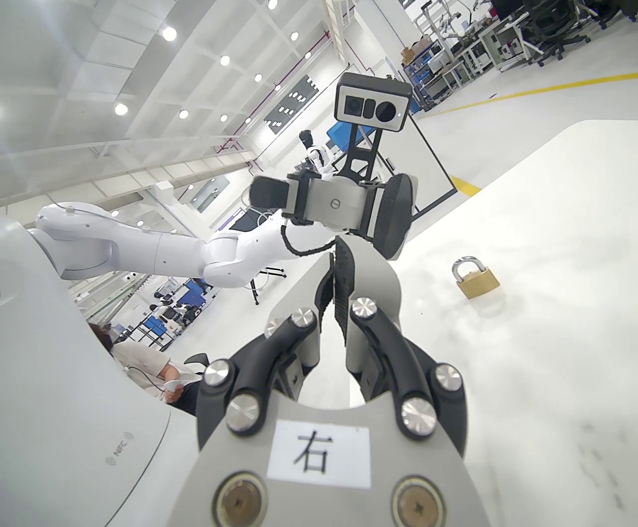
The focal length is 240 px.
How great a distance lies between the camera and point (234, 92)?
17.320 feet

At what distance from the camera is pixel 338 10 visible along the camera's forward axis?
432.0 cm

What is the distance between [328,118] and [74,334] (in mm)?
6398

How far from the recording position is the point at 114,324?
451.4cm

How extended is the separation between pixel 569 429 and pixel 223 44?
18.150 ft

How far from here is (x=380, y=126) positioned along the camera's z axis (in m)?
0.221

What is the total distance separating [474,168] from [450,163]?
0.534 m

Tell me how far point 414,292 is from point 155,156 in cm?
619.9

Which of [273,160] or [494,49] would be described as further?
[273,160]

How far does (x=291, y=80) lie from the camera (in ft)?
18.932

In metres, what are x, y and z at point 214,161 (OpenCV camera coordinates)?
(-2.703, -2.229, 5.963)

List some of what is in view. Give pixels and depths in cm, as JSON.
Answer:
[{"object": "brass lock", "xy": [476, 280], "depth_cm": 30.8}, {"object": "white table", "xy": [548, 359], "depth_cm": 20.5}]

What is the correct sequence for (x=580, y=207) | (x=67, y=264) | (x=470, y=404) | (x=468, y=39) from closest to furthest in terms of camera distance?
1. (x=470, y=404)
2. (x=580, y=207)
3. (x=67, y=264)
4. (x=468, y=39)

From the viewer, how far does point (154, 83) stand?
11.225ft

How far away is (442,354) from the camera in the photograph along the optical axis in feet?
0.961

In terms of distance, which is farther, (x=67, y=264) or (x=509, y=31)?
(x=509, y=31)

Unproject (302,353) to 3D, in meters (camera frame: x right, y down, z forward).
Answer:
(-0.006, 0.037, 0.084)

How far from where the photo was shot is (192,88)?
4.235 meters
